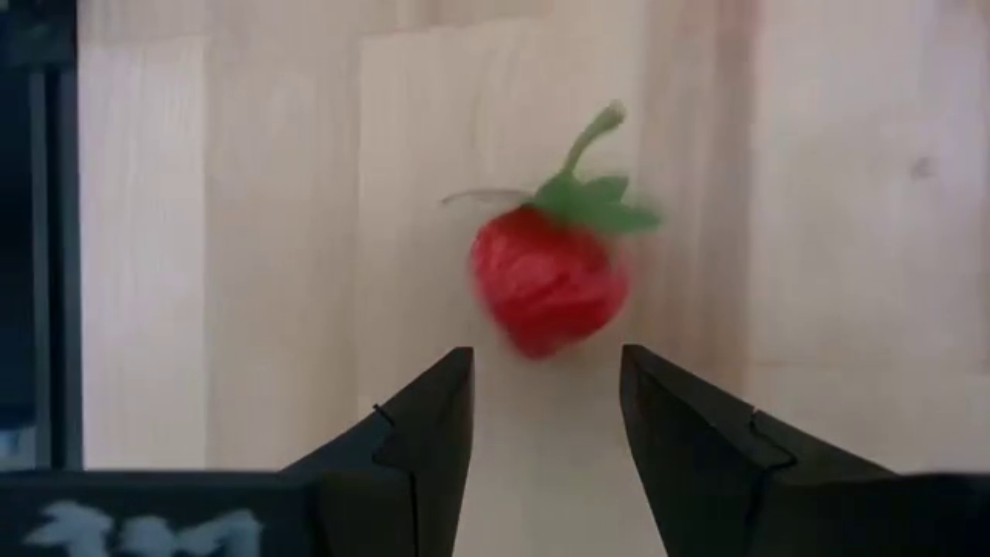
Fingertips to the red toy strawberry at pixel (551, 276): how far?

around 2.3 centimetres

